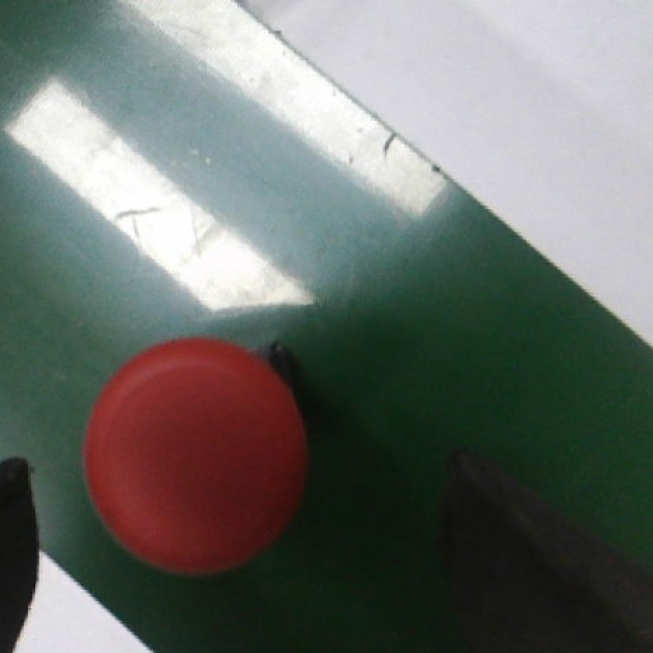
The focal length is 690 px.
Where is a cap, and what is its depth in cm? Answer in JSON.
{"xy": [195, 455], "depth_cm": 10.8}
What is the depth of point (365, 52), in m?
0.261
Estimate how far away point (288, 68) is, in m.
0.191
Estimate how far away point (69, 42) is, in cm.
19.7
